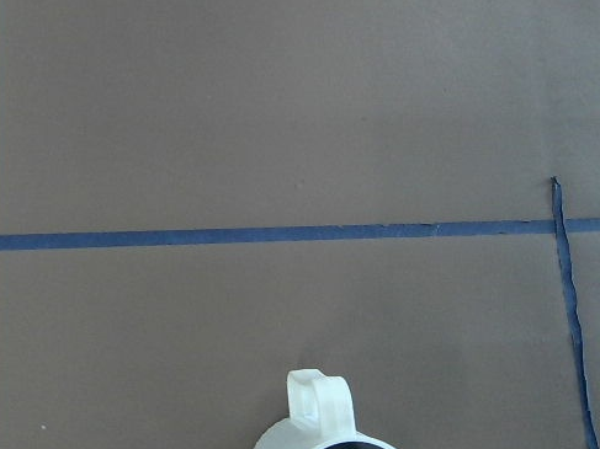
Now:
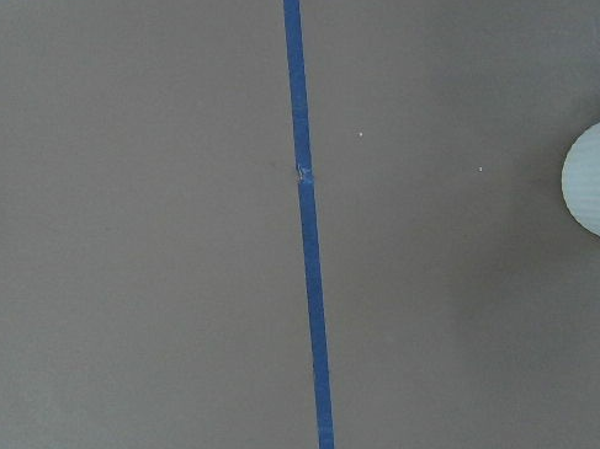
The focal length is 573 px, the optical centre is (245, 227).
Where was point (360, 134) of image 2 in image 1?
[42, 427]
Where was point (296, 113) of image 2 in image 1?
out of view
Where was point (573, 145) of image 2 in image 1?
[258, 442]
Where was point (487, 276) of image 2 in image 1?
out of view
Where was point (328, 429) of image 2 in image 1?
out of view
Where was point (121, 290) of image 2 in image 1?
out of view
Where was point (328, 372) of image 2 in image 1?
out of view
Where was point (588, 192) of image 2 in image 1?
out of view
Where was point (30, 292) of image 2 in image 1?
out of view
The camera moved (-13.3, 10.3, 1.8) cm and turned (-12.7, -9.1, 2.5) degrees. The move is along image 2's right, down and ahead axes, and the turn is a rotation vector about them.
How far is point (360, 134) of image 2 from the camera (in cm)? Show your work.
Match in image 1: (42, 427)
Lens distortion: small
With the camera's turn undone = (42, 427) rotated by (12.7, 9.1, -2.5) degrees = (153, 293)
Parallax in x = 153 - 360 = -207 px
Pixels from centre = 153 - 245 = -92 px
Depth = (focal length * move right - pixels from centre * move ahead) / parallax = (573 * (-13.3) - (-92) * 1.8) / (-207) = (-7620.9 - (-165.6)) / (-207) = -7455.3 / (-207) = 36.0 cm
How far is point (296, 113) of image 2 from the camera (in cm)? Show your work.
Match in image 1: out of view, so can't triangulate
Depth by eye ≈ 36.0 cm
